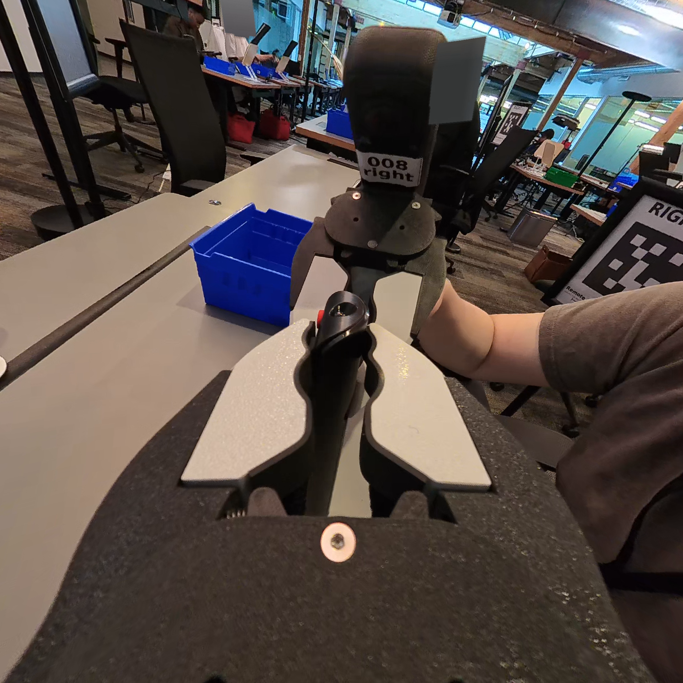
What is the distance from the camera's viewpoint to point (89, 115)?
326.8 centimetres

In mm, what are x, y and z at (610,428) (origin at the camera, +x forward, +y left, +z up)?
(326, -306, -99)

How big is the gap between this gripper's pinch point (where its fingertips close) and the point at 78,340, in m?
0.384

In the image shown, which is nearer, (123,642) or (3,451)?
(123,642)

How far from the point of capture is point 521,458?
69 millimetres

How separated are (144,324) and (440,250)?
397 millimetres

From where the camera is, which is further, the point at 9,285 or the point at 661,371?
the point at 9,285

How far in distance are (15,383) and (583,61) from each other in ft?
26.588

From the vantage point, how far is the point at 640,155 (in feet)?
7.048

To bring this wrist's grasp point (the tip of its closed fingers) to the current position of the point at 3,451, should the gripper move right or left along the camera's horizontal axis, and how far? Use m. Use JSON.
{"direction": "left", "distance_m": 0.297}

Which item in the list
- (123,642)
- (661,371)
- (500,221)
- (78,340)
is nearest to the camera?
(123,642)

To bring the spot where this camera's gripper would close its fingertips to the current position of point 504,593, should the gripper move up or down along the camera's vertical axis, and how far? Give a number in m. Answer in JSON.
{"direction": "down", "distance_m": 0.047}

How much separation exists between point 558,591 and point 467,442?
0.030 meters

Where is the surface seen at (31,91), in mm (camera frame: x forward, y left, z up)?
(1247, 1350, 1087)

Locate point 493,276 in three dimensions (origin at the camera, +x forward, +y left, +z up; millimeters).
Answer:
(2758, -1460, 621)

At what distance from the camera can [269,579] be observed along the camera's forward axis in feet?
0.147

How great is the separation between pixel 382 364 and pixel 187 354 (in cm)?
35.4

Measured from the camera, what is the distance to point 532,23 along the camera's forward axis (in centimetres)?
462.1

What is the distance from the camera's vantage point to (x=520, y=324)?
1.267ft

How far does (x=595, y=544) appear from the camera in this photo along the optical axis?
308 mm

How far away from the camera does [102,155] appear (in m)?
2.533

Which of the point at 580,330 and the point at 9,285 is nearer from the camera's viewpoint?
the point at 580,330

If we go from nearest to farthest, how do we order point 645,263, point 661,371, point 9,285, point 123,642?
point 123,642
point 661,371
point 9,285
point 645,263

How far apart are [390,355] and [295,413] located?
42 mm

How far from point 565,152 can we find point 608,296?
6437 millimetres

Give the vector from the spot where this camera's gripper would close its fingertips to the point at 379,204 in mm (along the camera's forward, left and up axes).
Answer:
(48, -26, 84)

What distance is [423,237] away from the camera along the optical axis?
0.180 m
